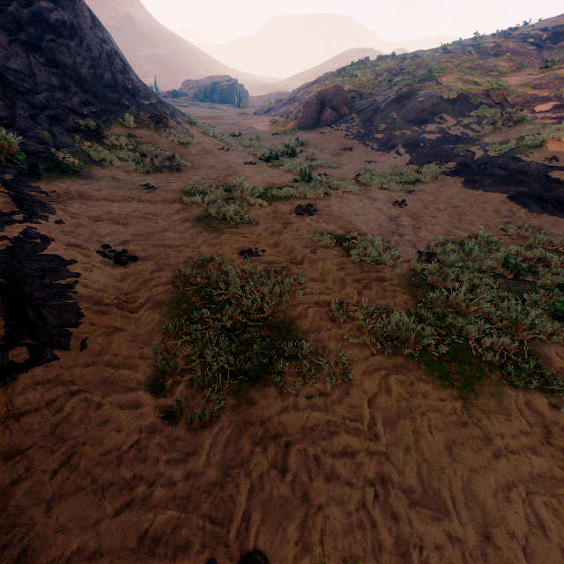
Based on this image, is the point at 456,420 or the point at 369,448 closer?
the point at 369,448

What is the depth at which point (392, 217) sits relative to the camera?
7773 millimetres

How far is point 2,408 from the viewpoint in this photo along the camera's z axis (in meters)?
2.21

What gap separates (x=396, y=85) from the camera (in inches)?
808

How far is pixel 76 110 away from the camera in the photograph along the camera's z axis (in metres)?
10.2

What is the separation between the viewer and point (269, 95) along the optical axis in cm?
6981

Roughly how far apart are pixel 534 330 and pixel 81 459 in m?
5.39

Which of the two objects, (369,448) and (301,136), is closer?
(369,448)

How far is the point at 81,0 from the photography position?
43.3ft

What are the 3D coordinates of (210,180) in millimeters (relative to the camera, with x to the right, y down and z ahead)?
(-2382, -3375, 9352)

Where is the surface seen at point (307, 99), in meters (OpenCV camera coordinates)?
(1.86, -13.11, 20.22)

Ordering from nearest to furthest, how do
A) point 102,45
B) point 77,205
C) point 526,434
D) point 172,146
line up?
point 526,434, point 77,205, point 172,146, point 102,45

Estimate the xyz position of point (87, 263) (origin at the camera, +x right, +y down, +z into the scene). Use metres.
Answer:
(-2.88, -0.28, 4.18)

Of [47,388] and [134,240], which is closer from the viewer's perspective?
[47,388]

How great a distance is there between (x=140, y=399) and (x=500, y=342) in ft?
14.2

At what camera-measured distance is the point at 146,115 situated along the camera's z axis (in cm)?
1213

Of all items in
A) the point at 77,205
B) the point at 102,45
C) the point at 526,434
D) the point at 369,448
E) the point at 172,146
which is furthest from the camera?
the point at 102,45

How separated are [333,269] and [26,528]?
4.54 metres

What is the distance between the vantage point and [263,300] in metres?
4.02

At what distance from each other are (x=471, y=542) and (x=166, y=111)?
59.2ft

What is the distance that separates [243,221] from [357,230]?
107 inches

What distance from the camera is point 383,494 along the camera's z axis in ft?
7.29

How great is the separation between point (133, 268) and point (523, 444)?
17.3 feet
